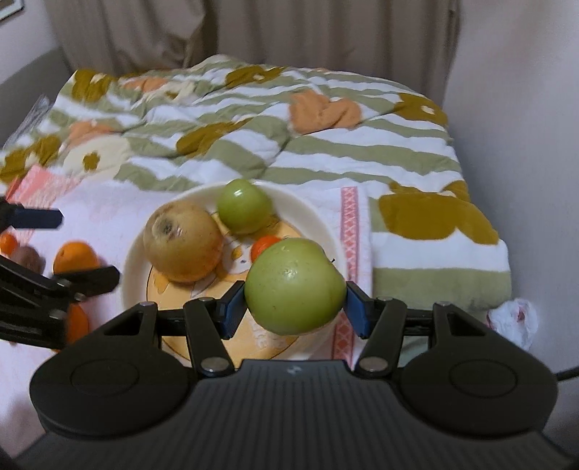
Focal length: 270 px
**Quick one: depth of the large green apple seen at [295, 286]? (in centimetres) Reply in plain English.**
Its depth is about 11.5 centimeters.

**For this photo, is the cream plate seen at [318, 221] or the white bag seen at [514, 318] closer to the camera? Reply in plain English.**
Looks like the cream plate.

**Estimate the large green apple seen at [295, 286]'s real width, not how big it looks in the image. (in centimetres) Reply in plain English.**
Around 4.6 centimeters across.

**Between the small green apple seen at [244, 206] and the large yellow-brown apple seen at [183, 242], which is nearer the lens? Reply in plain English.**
The large yellow-brown apple is nearer the lens.

